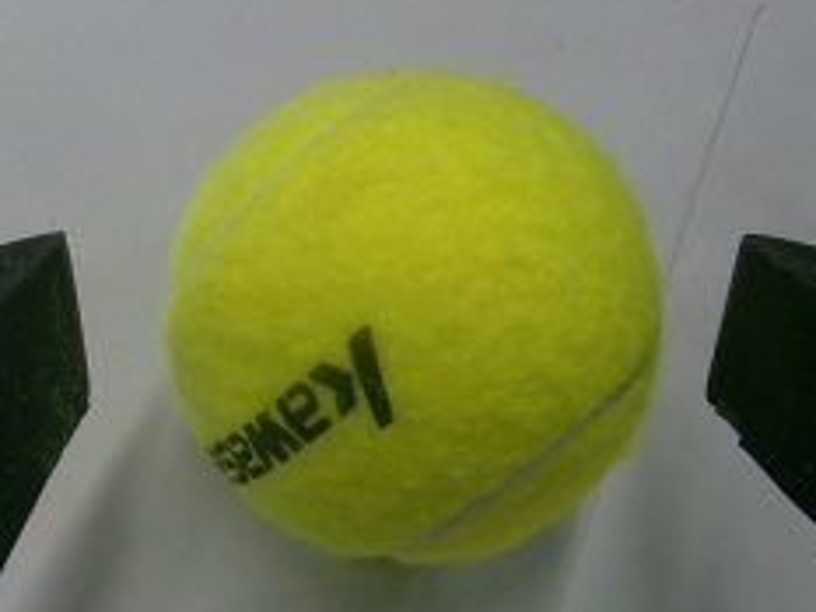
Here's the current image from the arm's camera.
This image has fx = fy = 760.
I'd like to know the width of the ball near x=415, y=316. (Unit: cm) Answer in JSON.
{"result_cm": 5.8}
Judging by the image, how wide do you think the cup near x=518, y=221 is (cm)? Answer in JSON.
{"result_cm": null}
